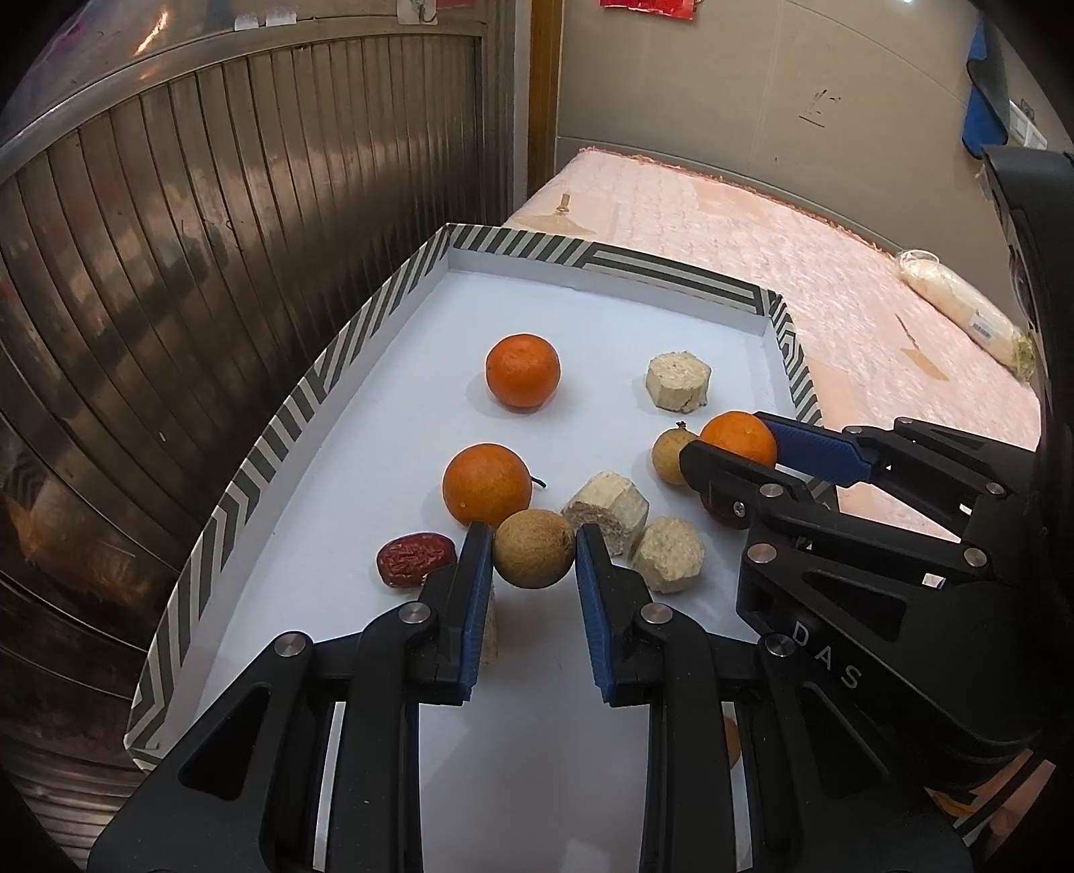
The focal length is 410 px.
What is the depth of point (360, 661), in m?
0.06
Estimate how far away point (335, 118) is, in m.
0.24
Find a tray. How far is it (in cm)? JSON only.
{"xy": [531, 774], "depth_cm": 10.1}
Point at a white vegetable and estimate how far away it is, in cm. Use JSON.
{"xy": [609, 501], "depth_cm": 13.4}
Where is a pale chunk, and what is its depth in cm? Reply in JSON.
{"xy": [669, 556], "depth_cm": 13.4}
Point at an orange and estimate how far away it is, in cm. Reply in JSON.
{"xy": [523, 362], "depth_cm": 17.4}
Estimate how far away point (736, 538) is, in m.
0.15
